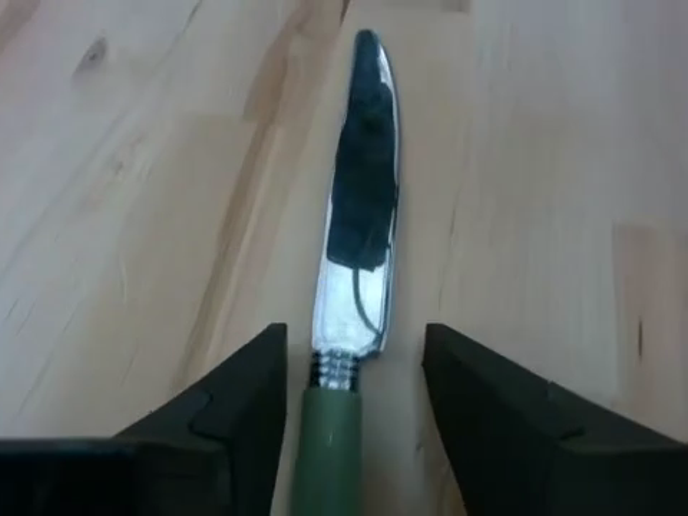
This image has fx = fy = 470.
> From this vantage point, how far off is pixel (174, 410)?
6.3 cm
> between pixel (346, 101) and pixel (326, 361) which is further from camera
Pixel (346, 101)
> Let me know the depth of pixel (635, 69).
12.9 cm
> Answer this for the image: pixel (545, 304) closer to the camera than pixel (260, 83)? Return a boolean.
True
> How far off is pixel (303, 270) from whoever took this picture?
10.3 cm
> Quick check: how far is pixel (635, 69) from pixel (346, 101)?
7.8 cm
